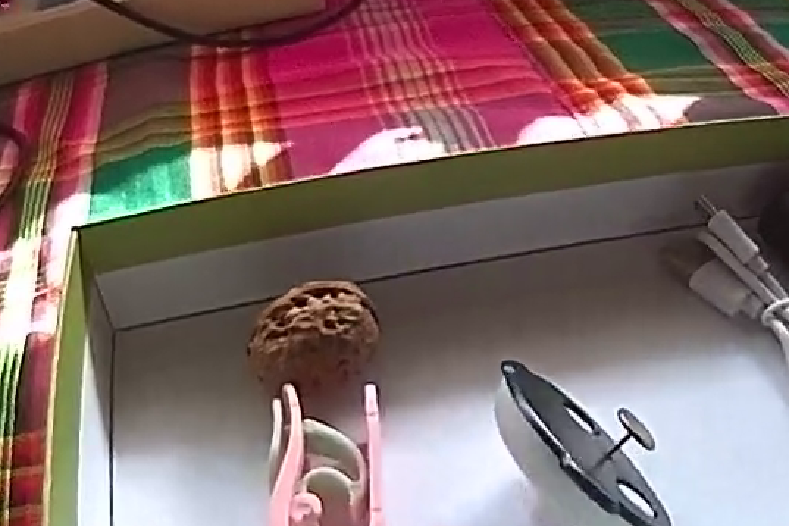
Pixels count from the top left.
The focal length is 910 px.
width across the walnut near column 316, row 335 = 1.2 inches.
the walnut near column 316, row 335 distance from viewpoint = 7.4 inches.
